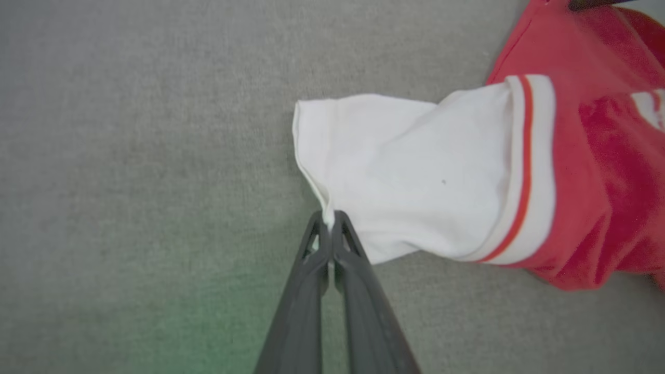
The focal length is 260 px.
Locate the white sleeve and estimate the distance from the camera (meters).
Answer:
[405,172], 0.117 meters

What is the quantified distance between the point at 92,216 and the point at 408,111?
16.0 cm

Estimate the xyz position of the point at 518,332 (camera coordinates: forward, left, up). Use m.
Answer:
(0.113, -0.086, -0.070)

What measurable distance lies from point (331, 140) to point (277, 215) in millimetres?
44

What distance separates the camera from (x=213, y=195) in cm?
11.6

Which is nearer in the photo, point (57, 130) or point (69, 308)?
point (69, 308)

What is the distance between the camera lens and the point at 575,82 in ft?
0.499

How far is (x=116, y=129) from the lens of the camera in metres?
0.124

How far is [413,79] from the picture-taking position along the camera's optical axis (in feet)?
0.494

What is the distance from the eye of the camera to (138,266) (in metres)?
0.104

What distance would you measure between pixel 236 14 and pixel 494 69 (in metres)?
0.170

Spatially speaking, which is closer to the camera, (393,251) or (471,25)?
(393,251)

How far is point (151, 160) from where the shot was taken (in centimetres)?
11.9

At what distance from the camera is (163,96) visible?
0.133m

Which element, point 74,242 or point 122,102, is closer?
point 74,242

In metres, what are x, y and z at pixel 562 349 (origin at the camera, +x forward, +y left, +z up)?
(0.114, -0.110, -0.081)

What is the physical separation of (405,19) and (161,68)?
0.516 feet

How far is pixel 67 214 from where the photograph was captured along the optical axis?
10.9cm
